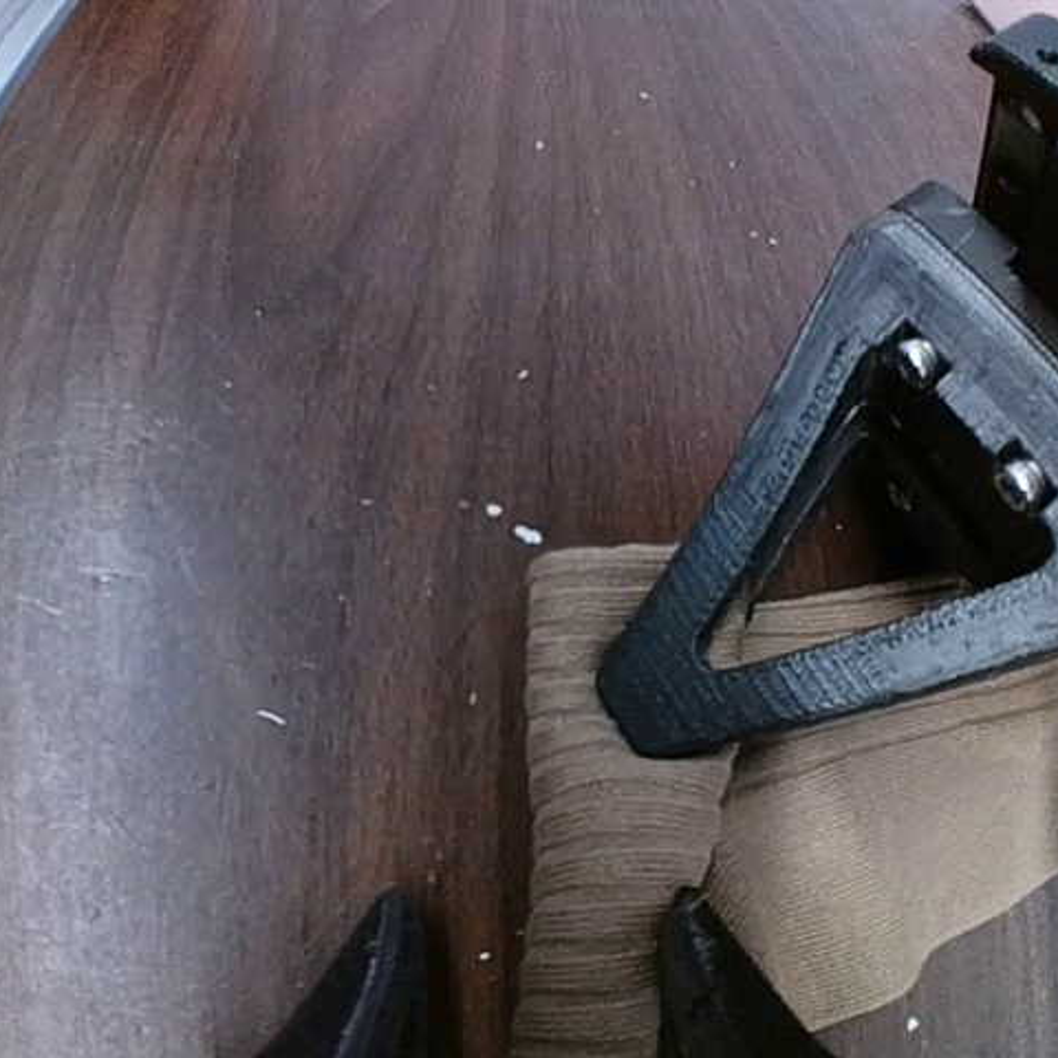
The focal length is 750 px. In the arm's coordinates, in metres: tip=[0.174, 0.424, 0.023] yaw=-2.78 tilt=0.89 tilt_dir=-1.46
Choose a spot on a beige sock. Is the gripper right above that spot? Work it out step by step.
Beige sock: at (851, 843)
Spot straight below the gripper: (525, 920)
Offset right in the image ≈ 0.059 m
Offset up in the image ≈ 0.008 m
Image right, in the arm's axes = (cos(yaw), sin(yaw)) = (cos(-2.78), sin(-2.78)) = (-0.935, -0.354)
Image up, in the arm's axes = (-sin(yaw), cos(yaw)) = (0.354, -0.935)
Move = offset right * image right + offset up * image up = 0.059 * (-0.935, -0.354) + 0.008 * (0.354, -0.935) = (-0.052, -0.028) m
New position = tip + move = (0.174, 0.424) + (-0.052, -0.028) = (0.122, 0.396) m
Length of the move = sqrt((-0.052)^2 + (-0.028)^2) = 0.059 m
Lined up (within 0.02 m)? 0.059 >= 0.02, so no
